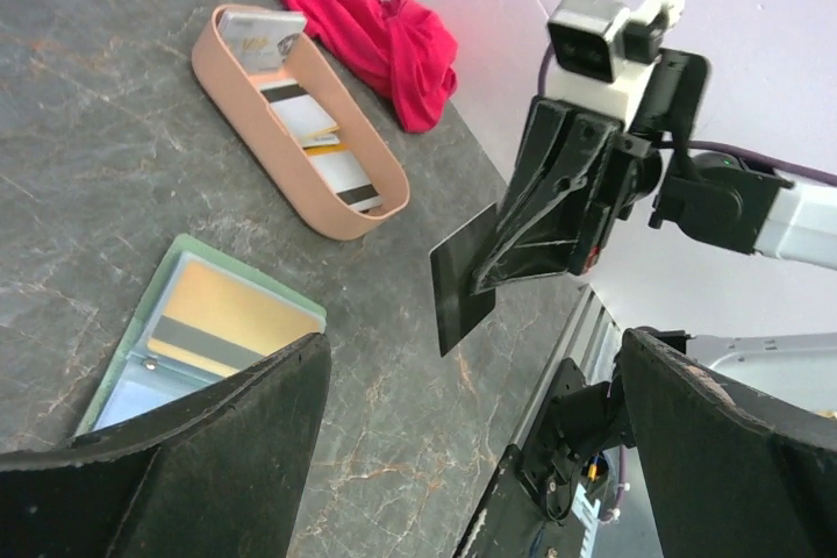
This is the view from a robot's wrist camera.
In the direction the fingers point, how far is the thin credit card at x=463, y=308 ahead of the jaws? 0.094 meters along the approach axis.
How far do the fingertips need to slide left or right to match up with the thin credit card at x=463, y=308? It's 0.007 meters to the left.
